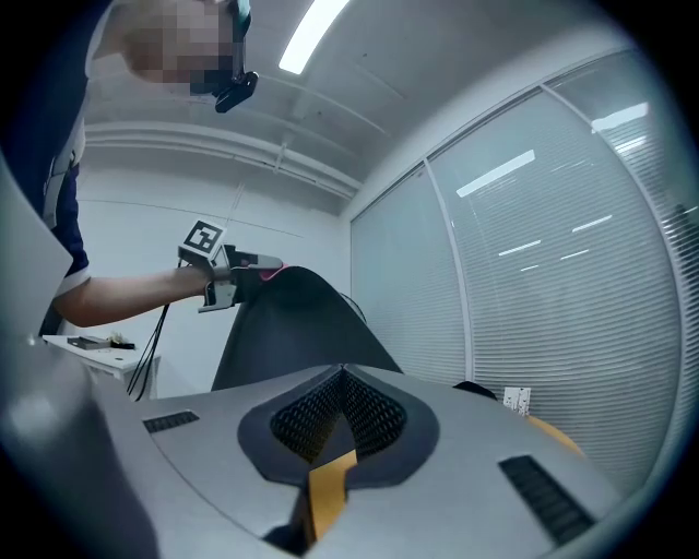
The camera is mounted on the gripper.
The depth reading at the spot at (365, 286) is 1.46 m.
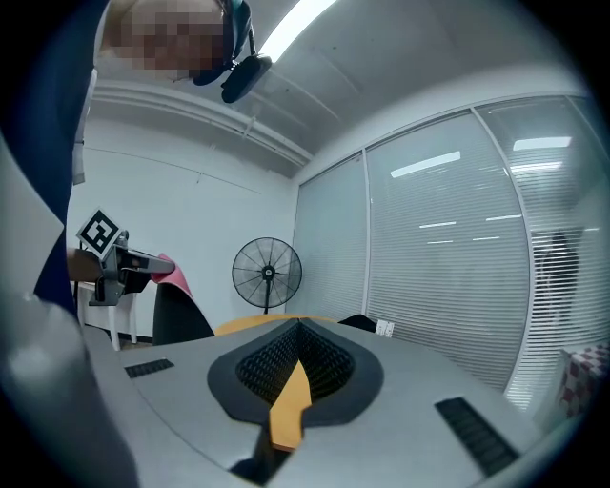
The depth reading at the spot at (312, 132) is 1.91 m.
